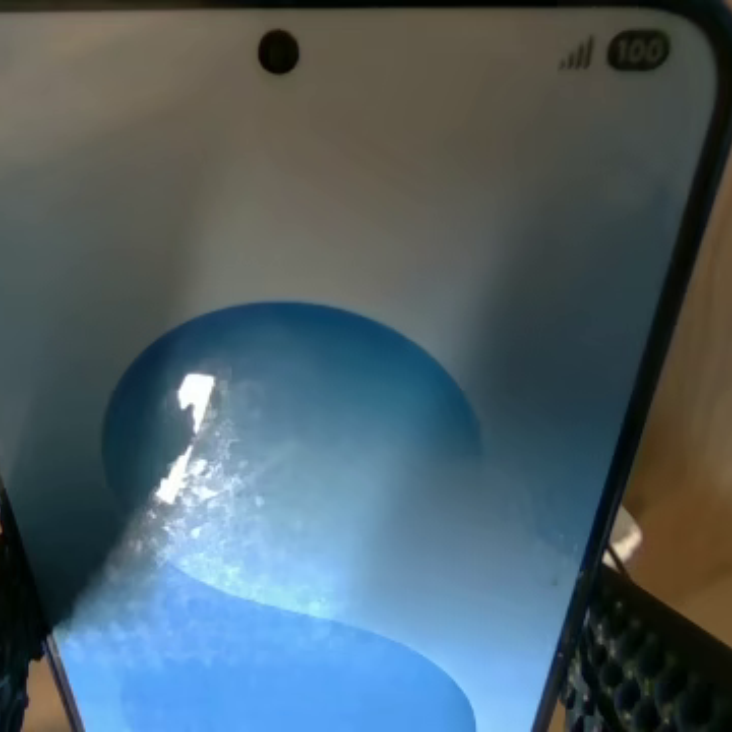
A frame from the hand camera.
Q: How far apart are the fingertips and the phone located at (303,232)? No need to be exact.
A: 6 centimetres
